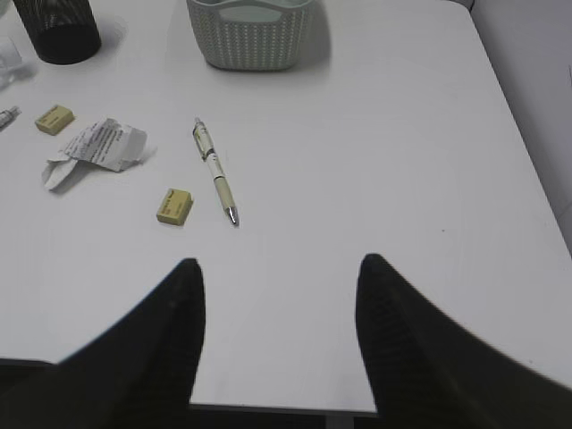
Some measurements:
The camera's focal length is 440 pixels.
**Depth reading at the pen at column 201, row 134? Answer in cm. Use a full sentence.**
The z-distance from the camera to the pen at column 201, row 134 is 46.2 cm.

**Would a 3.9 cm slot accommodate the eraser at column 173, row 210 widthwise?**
Yes

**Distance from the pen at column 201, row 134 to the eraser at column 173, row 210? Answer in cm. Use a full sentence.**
In the real scene, the eraser at column 173, row 210 and the pen at column 201, row 134 are separated by 10.3 cm, point to point.

